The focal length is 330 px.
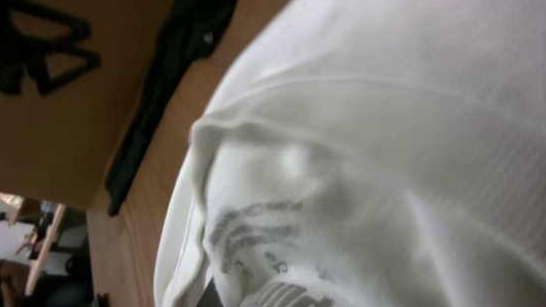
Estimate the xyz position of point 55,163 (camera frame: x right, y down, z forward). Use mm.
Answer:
(-569, 26, 825)

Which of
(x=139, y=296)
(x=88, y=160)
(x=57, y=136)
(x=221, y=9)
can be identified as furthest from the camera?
(x=88, y=160)

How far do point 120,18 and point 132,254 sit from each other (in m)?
0.502

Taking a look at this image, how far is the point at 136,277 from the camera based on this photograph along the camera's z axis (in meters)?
0.533

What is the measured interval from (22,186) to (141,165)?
41.3cm

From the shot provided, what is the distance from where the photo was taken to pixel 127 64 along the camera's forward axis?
75.9 centimetres

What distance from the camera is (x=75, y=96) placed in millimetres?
754

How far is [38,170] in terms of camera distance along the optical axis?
0.818 metres

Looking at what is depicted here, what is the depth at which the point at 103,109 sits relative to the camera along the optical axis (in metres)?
0.795

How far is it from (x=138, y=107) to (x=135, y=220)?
27.1cm

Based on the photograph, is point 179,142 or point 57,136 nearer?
point 179,142

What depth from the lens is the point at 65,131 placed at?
0.792 metres

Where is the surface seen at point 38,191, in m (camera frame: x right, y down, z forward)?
(-0.634, 0.103, 0.848)

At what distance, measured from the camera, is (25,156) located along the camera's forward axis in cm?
78.4

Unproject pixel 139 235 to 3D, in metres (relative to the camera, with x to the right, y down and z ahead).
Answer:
(-0.242, 0.148, 0.577)

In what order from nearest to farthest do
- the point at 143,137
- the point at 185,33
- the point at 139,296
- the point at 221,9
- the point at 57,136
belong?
1. the point at 139,296
2. the point at 221,9
3. the point at 185,33
4. the point at 143,137
5. the point at 57,136

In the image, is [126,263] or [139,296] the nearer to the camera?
[139,296]

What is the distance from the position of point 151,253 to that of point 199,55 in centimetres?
34.9

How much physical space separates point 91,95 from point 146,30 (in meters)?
0.207

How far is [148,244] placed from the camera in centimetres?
53.6

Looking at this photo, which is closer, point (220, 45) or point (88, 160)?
point (220, 45)

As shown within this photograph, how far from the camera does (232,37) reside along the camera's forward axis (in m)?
0.518

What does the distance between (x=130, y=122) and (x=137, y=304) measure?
45.3cm
